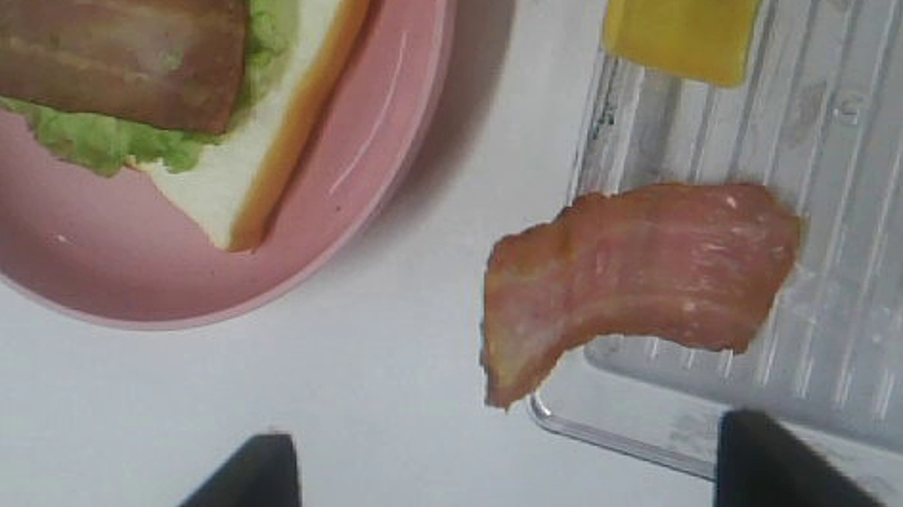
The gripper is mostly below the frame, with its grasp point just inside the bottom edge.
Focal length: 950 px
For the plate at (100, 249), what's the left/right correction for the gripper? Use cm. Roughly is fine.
left 13

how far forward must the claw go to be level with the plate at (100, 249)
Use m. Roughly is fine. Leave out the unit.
0.21

